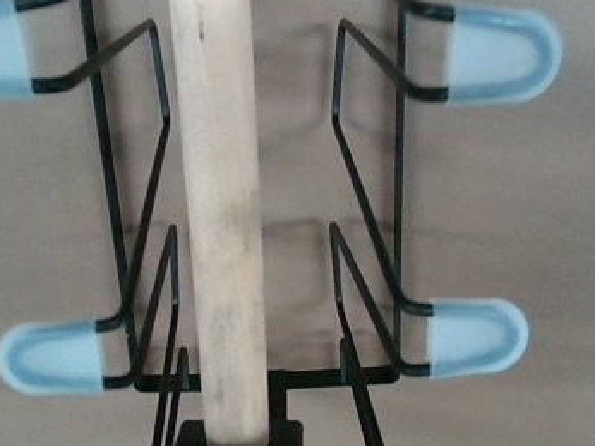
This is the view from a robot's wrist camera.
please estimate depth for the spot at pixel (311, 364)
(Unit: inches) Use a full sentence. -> In this image, the depth of the spot at pixel (311, 364) is roughly 13.3 inches.
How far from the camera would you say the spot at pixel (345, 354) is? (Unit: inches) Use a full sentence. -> Measured from the camera, the spot at pixel (345, 354) is 13.2 inches away.
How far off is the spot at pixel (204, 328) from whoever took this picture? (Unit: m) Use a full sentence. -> The distance from the camera to the spot at pixel (204, 328) is 0.128 meters.
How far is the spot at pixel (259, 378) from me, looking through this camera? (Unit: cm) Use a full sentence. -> The estimated depth of the spot at pixel (259, 378) from the camera is 13.3 centimeters.
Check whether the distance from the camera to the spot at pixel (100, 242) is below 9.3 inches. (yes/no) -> No
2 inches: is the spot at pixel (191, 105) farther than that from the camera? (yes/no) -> Yes
